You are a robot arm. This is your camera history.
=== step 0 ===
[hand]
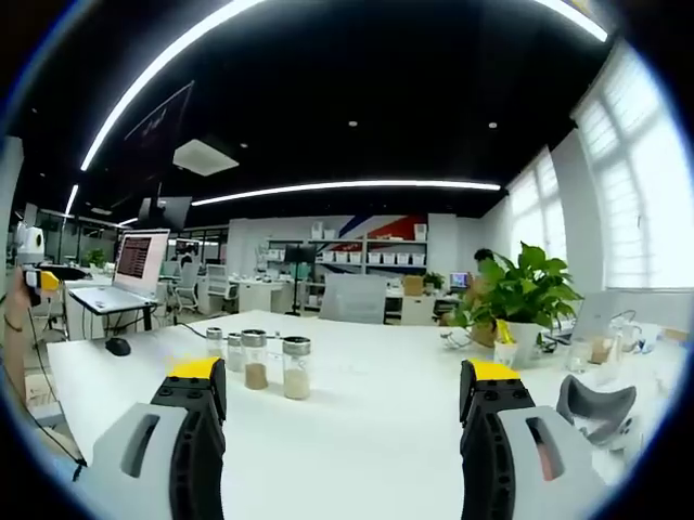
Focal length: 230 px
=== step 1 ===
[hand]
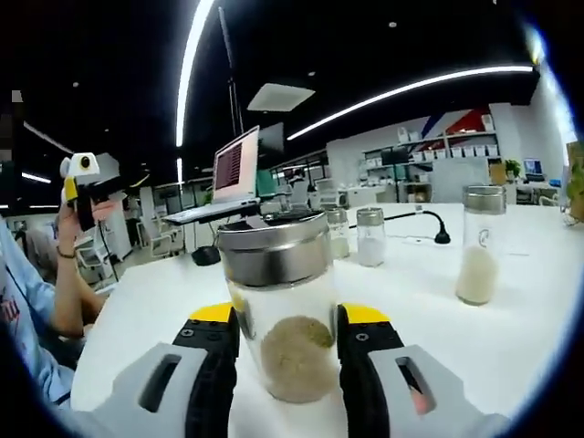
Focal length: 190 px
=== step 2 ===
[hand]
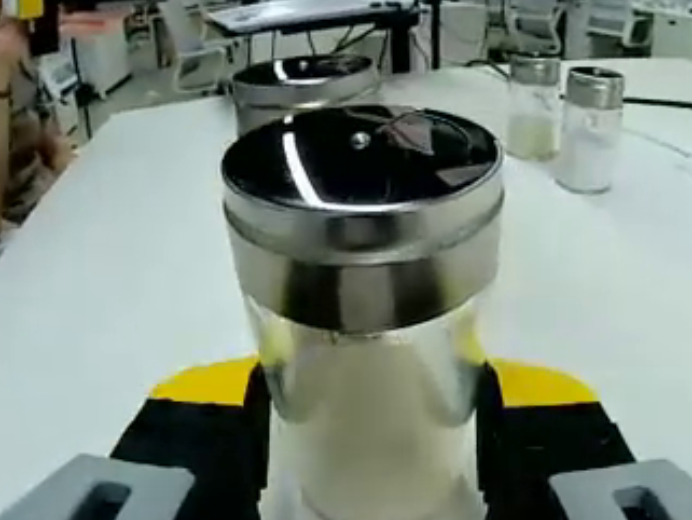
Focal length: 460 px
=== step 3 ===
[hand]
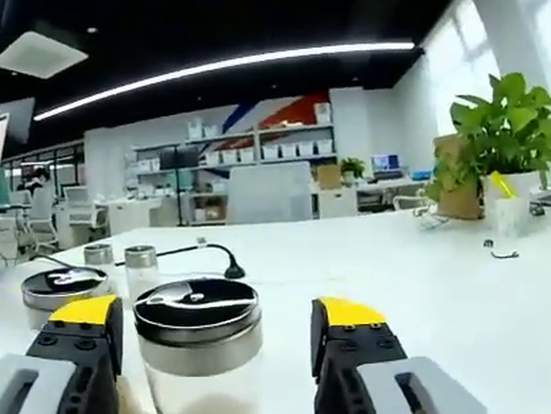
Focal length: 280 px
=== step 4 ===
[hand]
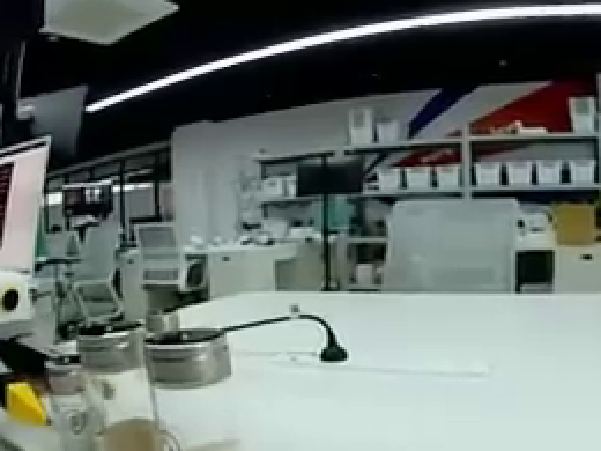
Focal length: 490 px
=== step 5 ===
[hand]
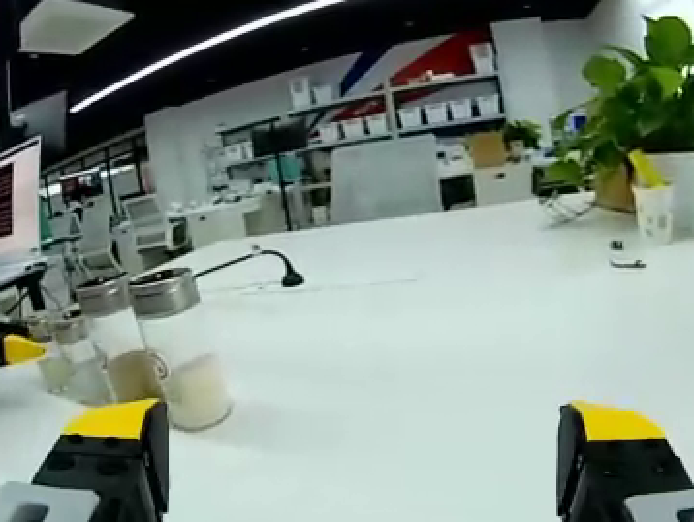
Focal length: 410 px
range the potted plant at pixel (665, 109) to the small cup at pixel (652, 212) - 0.165 meters
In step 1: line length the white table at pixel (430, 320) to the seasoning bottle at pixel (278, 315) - 0.163 meters
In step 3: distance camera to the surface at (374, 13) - 2.759 meters
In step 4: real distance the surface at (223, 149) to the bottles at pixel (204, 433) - 5.736 meters
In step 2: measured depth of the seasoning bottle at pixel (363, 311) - 0.074 meters
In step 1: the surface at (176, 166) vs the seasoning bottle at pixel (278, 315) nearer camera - the seasoning bottle at pixel (278, 315)
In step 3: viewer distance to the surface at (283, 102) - 5.176 meters
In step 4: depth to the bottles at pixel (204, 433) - 0.274 meters
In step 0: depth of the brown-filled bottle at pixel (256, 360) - 0.407 meters
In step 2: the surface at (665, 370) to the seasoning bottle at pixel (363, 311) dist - 0.171 meters
